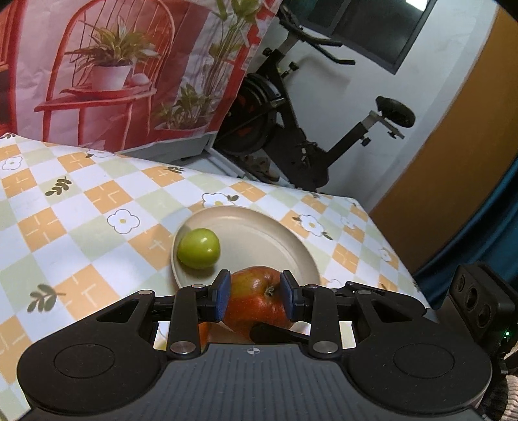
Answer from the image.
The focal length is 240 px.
the green fruit at pixel (198,248) width (real): 0.048m
deeper object, the beige plate at pixel (291,249) vs the table at pixel (97,200): the beige plate
the green fruit at pixel (198,248) depth (from camera): 0.253m
